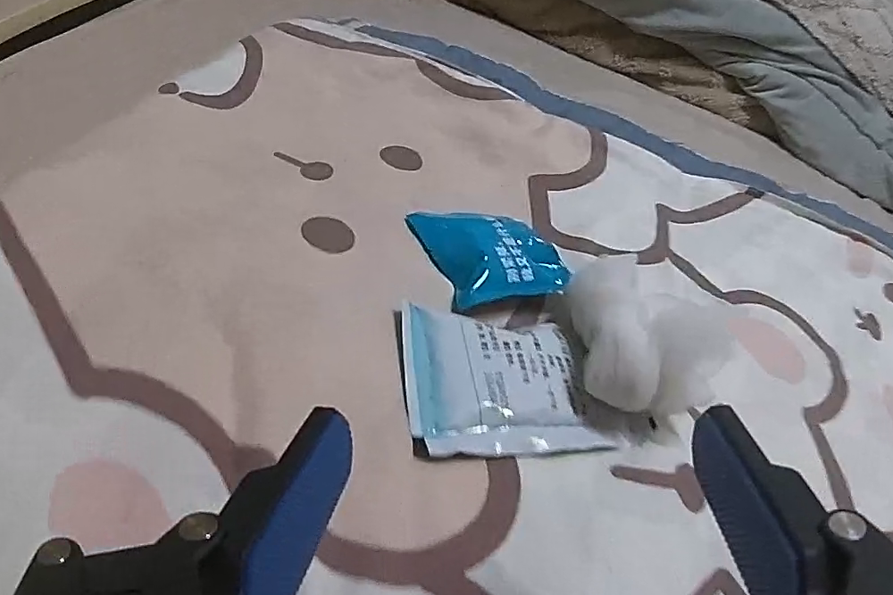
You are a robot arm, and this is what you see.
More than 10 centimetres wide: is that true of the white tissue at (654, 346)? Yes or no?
no
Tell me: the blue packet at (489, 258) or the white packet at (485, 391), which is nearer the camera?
Closer: the white packet
